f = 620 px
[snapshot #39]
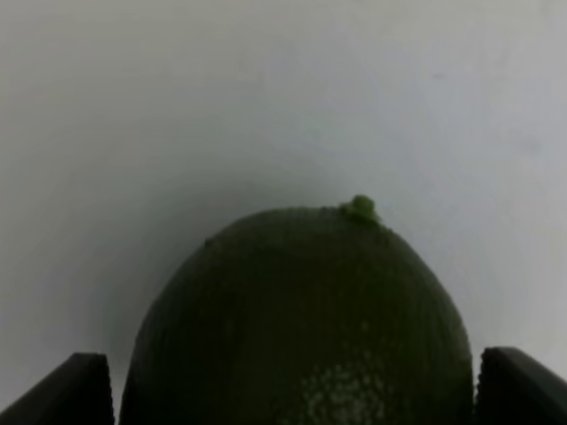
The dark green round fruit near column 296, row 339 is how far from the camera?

I'd say 4 in.

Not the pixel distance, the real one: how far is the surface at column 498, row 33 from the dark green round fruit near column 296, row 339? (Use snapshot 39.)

Estimated: 3 in.

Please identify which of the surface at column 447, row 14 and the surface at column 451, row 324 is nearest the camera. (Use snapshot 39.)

The surface at column 451, row 324 is the nearer one.

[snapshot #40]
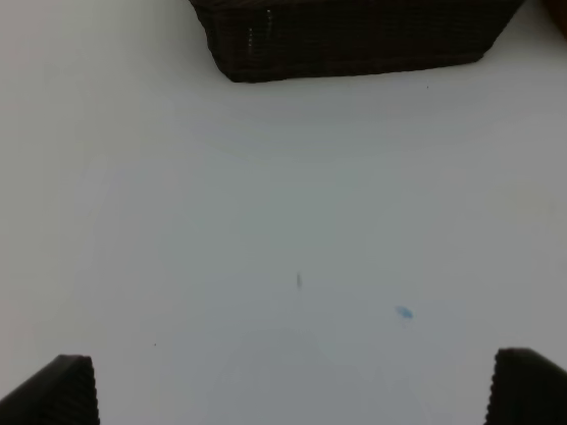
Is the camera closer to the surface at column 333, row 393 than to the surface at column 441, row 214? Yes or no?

yes

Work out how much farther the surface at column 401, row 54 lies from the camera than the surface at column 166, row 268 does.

My estimate is 4 in.

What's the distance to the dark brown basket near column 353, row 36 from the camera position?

It's roughly 20 in from the lens.

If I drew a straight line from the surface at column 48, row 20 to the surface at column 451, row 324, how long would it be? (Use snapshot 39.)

Around 4 in.

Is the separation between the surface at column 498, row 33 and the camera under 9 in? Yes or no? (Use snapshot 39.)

yes

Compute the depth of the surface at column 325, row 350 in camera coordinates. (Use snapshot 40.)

The surface at column 325, row 350 sits about 15 in away.

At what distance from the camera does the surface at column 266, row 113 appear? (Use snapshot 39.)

The camera is 5 in from the surface at column 266, row 113.

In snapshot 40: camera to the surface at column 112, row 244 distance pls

I'd estimate 17 in.

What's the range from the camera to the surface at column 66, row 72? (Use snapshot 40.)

Depth: 21 in.

